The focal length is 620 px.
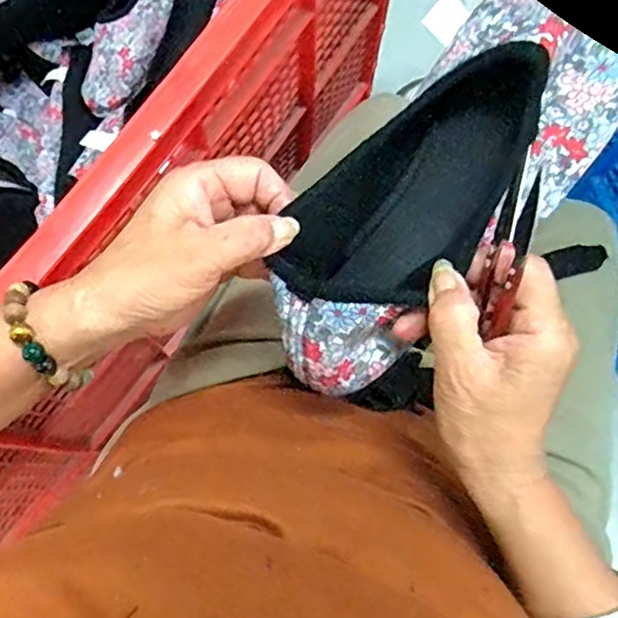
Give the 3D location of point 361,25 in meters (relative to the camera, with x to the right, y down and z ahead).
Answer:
(0.060, -0.327, 0.712)

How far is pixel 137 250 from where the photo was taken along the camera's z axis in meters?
0.284

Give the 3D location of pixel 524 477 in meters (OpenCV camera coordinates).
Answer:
(0.098, 0.077, 0.282)

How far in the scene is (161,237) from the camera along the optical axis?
0.931 feet

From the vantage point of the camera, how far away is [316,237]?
31.2 cm

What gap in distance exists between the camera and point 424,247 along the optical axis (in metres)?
0.309

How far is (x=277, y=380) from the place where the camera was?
0.439 meters

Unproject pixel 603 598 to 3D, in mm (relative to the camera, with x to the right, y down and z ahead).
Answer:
(133, 131, 280)

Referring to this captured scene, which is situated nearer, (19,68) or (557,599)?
(557,599)

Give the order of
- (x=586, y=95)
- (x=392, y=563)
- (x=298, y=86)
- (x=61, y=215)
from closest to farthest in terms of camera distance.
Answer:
(x=392, y=563), (x=586, y=95), (x=61, y=215), (x=298, y=86)

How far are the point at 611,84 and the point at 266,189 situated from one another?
7.02 inches

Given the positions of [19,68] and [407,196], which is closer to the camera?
[407,196]

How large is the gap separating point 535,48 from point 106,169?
260mm

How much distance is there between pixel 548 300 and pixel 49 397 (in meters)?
0.437

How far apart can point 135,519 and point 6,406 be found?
0.123 m

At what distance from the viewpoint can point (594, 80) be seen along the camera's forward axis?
0.305 meters

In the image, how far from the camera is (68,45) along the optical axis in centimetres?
71.9

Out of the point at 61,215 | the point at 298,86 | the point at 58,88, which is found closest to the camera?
the point at 61,215

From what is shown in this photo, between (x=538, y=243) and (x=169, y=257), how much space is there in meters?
0.387

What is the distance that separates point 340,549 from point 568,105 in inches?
9.16

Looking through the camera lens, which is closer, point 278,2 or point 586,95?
point 586,95

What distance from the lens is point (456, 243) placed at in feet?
0.998

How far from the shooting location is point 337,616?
210mm
